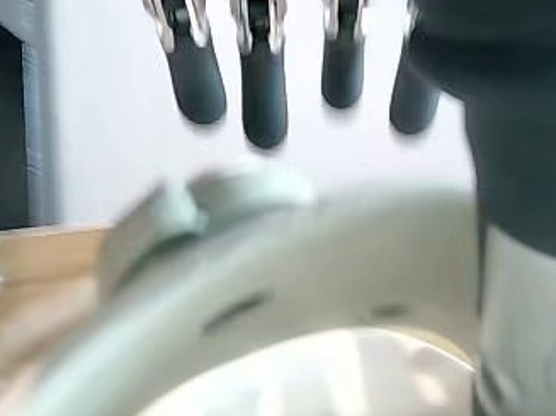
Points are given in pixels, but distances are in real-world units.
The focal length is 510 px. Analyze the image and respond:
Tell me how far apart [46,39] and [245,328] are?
3.94 inches

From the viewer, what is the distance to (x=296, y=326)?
10.4 centimetres

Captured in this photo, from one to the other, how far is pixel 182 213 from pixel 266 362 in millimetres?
35

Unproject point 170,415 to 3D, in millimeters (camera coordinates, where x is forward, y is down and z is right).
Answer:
(100, 38, -20)

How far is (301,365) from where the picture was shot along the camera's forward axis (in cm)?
10.2

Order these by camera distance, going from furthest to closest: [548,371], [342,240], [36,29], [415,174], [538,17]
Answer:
1. [415,174]
2. [36,29]
3. [342,240]
4. [548,371]
5. [538,17]

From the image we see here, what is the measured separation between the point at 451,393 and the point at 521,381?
2.8 cm

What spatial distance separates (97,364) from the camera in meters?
0.099

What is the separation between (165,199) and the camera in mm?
118

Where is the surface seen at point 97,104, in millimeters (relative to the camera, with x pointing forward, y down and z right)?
(147, -31, -53)

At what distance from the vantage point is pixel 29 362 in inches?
4.31

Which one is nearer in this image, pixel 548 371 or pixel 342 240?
pixel 548 371

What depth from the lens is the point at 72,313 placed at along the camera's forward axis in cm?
11.3

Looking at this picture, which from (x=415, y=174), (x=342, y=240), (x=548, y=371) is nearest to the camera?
(x=548, y=371)

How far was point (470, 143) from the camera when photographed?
0.065 meters

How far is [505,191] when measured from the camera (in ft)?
0.207

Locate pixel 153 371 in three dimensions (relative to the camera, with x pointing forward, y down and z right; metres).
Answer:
(0.100, 0.030, -0.023)

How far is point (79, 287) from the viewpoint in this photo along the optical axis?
0.114 metres

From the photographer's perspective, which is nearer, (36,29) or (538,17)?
(538,17)

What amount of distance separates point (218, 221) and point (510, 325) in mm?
56

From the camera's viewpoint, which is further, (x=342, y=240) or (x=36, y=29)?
(x=36, y=29)

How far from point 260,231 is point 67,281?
0.046 meters

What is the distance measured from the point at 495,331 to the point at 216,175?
0.067 metres
